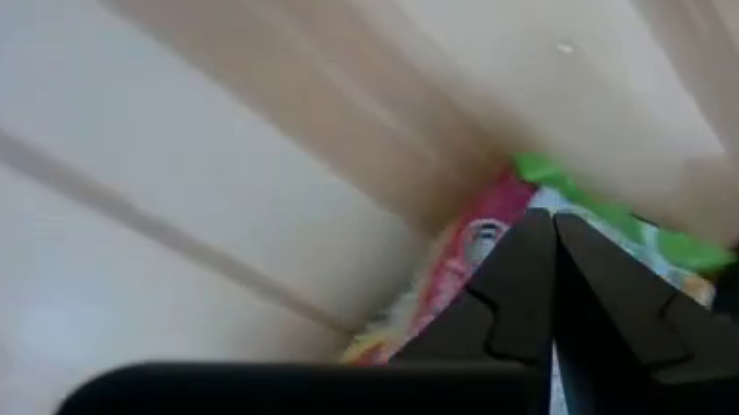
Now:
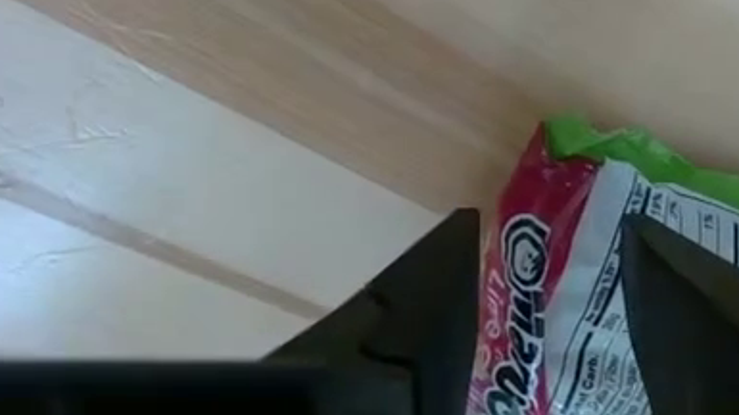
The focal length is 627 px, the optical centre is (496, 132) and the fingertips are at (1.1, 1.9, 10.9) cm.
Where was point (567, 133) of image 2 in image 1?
[527, 166]
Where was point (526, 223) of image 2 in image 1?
[491, 226]
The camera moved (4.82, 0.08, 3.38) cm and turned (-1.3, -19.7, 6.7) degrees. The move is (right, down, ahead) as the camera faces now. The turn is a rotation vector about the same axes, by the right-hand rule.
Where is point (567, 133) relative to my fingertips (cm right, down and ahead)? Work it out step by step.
Same point in image 1: (527, 166)
Lens distortion: small
With the camera's turn undone = (527, 166) rotated by (1.3, 19.7, -6.7) degrees = (759, 136)
Shift in x = 759 − 567 = 192 px
Pixels from centre = 759 − 496 = 263 px
Depth = (focal length × move right − pixels from centre × move ahead) ÷ shift = (627 × 4.82 − 263 × 3.38) ÷ 192 = (3022.14 − 888.94) ÷ 192 = 2133.2 ÷ 192 = 11.1 cm
Right of the camera = (x − centre x) × depth ÷ focal length = (567 − 496) × 11.1 ÷ 627 = 1.3 cm
Down from the camera = (y − centre y) × depth ÷ focal length = (133 − 132) × 11.1 ÷ 627 = 0.0 cm
From the fingertips = (right, down, depth) − fingertips = (1.3, 0.0, 11.1) − (1.1, 1.9, 10.9) = (0.2, -1.9, 0.2) cm
Is that point where the fingertips would close? maybe
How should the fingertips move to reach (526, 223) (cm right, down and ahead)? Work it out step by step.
Same point in image 1: (491, 226)
Lens distortion: small
With the camera's turn undone = (491, 226) rotated by (1.3, 19.7, -6.7) degrees = (725, 203)
Shift in x = 725 − 526 = 199 px
Pixels from centre = 725 − 496 = 229 px
Depth = (focal length × move right − pixels from centre × move ahead) ÷ shift = (627 × 4.82 − 229 × 3.38) ÷ 199 = (3022.14 − 774.02) ÷ 199 = 2248.12 ÷ 199 = 11.3 cm
Right of the camera = (x − centre x) × depth ÷ focal length = (526 − 496) × 11.3 ÷ 627 = 0.5 cm
Down from the camera = (y − centre y) × depth ÷ focal length = (223 − 132) × 11.3 ÷ 627 = 1.6 cm
From the fingertips = (right, down, depth) − fingertips = (0.5, 1.6, 11.3) − (1.1, 1.9, 10.9) = (-0.6, -0.3, 0.4) cm
Is that point where the fingertips would close? yes
